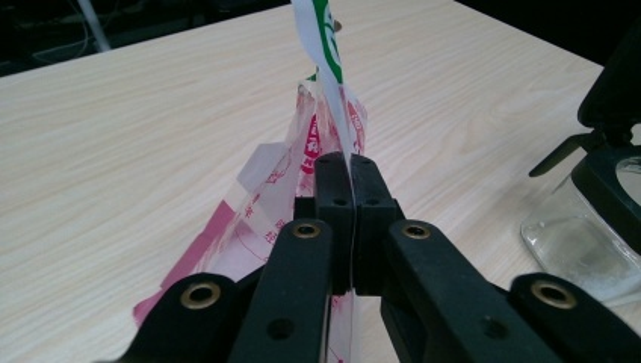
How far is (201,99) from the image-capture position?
1.124ft

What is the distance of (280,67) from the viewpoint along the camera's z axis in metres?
0.390

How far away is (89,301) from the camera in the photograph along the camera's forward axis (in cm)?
20.5

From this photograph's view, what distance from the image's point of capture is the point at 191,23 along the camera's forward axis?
1.208 meters

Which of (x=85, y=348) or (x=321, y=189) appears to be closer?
(x=321, y=189)

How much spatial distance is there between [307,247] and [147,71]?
0.381 meters

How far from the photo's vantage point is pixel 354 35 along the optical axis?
45.4cm

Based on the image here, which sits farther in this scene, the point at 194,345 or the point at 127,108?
the point at 127,108

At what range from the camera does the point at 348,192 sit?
0.089m

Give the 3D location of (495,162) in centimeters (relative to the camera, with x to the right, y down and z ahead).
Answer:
(16.5, -1.8, 30.8)

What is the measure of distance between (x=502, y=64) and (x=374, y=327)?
390 millimetres

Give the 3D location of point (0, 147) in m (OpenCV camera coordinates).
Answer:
(-0.277, -0.030, 0.283)

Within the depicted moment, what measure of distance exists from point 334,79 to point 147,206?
8.58 inches

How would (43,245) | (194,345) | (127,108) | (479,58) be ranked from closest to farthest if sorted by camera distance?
(194,345), (43,245), (127,108), (479,58)

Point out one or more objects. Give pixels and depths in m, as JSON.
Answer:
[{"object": "jar", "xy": [582, 233], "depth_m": 0.205}]

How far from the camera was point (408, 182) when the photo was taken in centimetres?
28.6

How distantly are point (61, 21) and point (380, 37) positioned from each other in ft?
5.770

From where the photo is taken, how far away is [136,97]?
33.7 cm
